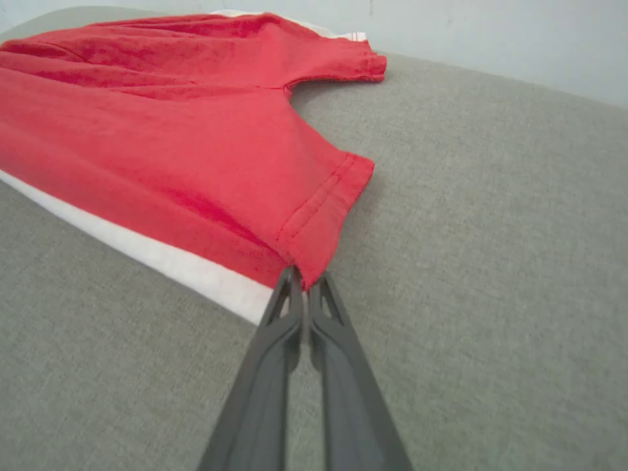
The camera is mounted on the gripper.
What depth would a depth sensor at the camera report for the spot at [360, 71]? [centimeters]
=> around 28.1 cm
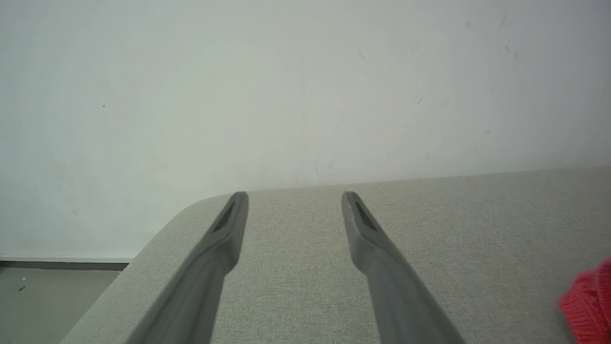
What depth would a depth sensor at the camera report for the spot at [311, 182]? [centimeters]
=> around 60.1 cm
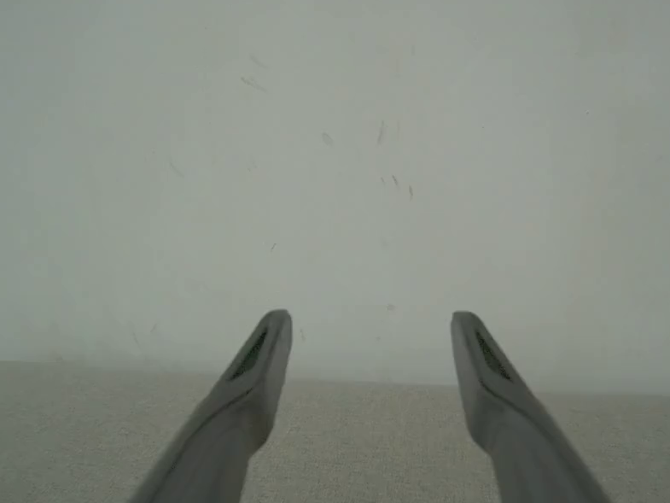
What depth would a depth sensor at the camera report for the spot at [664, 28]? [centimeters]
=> around 39.3 cm
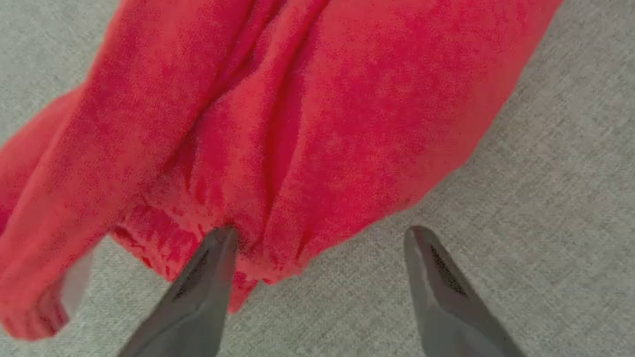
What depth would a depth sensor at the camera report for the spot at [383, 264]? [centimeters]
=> around 13.4 cm
